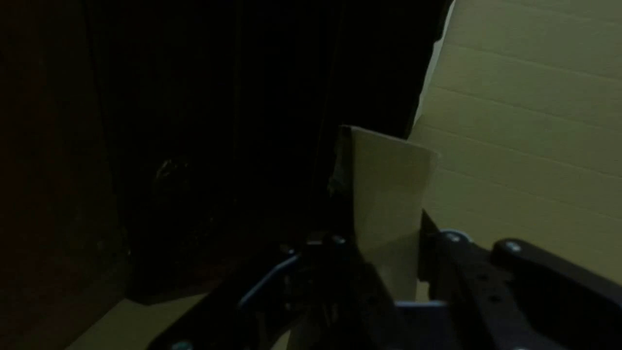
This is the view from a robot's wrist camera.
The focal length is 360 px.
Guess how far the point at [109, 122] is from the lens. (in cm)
around 32.5 cm

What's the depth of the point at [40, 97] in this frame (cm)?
around 26.0 cm

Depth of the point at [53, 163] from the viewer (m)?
around 0.287 m

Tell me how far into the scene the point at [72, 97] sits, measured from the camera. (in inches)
around 11.2 in

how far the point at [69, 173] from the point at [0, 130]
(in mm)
around 70 mm

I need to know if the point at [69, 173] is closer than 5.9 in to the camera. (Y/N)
N

